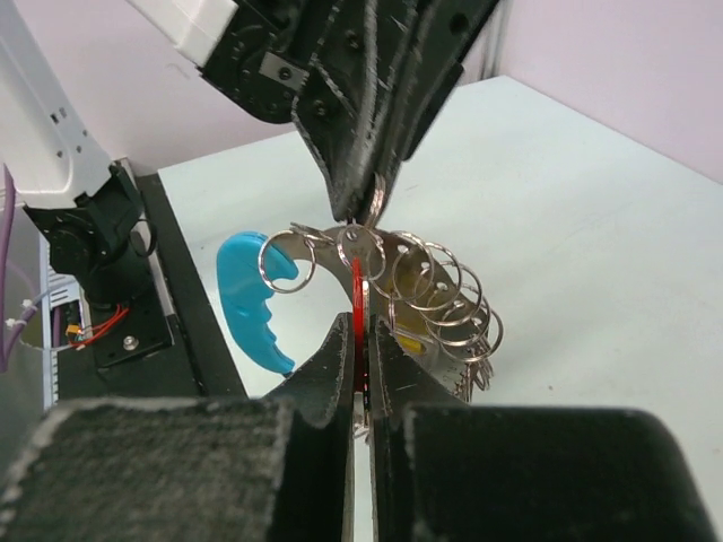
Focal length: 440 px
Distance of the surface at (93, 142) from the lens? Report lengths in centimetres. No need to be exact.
38 cm

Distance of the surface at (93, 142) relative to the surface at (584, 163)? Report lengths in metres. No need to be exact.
0.64 m

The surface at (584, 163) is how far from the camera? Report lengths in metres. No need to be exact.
0.67 m

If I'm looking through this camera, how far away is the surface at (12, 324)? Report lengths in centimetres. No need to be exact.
46 cm

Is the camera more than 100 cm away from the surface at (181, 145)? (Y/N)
N

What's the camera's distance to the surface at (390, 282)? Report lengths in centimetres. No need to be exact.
15 cm

